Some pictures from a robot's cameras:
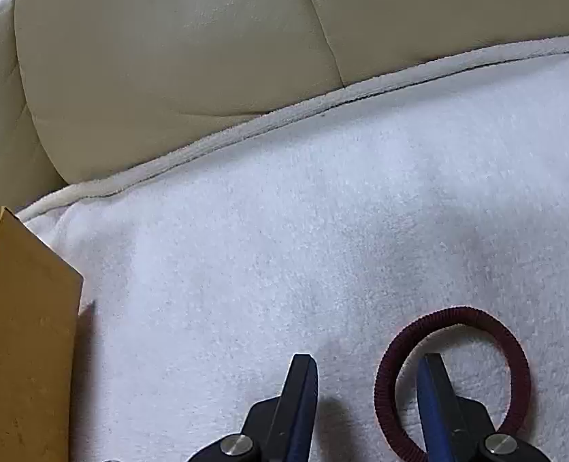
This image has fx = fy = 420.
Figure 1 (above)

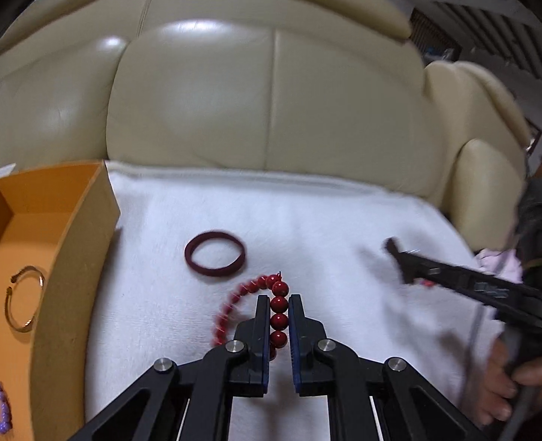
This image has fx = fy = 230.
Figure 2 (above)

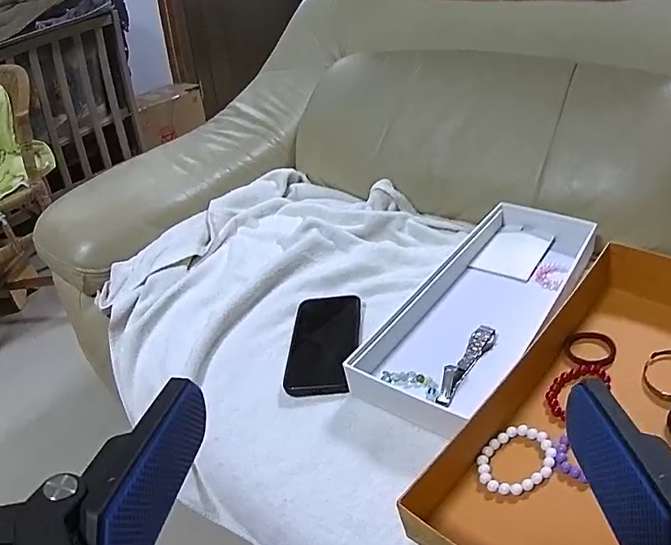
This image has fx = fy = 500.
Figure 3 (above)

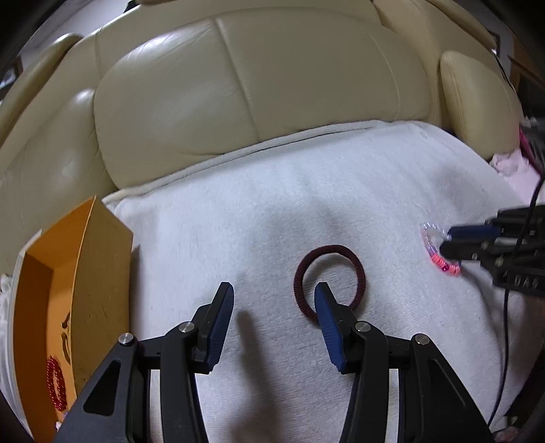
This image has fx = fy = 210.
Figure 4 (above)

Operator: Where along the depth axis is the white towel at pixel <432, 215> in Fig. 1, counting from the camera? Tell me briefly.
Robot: Estimated at 168 mm.
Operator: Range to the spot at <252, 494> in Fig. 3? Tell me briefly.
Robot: The spot at <252, 494> in Fig. 3 sits about 435 mm away.
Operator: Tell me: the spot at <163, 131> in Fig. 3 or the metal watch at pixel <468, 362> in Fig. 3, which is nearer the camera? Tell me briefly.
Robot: That would be the metal watch at pixel <468, 362> in Fig. 3.
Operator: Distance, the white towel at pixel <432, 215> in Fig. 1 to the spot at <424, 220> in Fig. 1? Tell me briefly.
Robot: Somewhere around 5 mm.
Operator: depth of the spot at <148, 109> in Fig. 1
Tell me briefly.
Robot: Around 273 mm.
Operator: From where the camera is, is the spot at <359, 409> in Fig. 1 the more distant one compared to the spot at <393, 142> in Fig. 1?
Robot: No.
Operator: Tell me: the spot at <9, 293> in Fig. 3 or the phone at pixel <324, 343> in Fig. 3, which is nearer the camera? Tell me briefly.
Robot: The phone at pixel <324, 343> in Fig. 3 is nearer.
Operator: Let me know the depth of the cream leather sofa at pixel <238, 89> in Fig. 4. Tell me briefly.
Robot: Somewhere near 218 mm.
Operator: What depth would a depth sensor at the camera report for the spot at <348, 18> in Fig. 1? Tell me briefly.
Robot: It's about 235 mm away.
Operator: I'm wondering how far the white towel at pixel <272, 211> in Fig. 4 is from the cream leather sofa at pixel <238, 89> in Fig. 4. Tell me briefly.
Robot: Around 174 mm.
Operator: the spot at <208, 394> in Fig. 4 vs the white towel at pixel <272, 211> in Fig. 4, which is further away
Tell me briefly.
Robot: The white towel at pixel <272, 211> in Fig. 4 is the more distant one.
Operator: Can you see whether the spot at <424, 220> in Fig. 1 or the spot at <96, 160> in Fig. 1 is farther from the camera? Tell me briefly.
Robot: I think the spot at <96, 160> in Fig. 1.
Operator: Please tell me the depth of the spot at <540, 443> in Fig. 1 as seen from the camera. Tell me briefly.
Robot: The depth is 95 mm.
